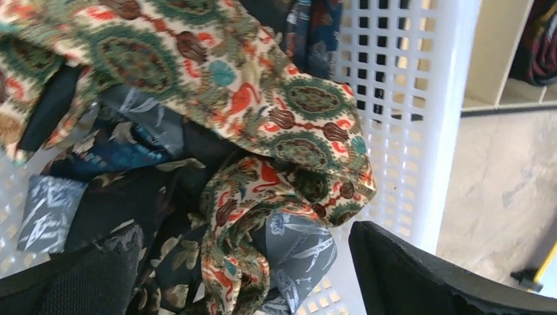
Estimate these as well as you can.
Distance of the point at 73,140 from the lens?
19.9 cm
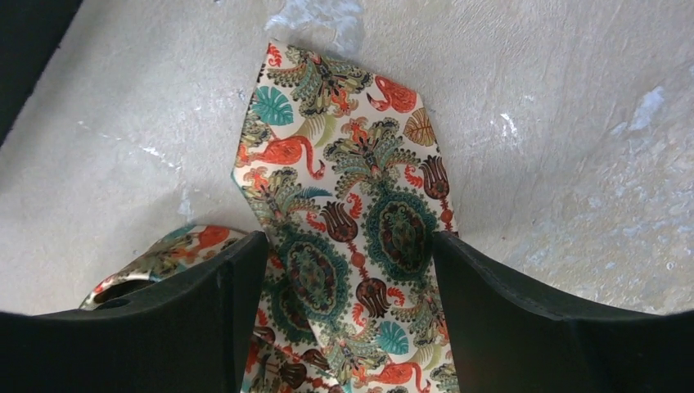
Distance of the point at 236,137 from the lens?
14.1 cm
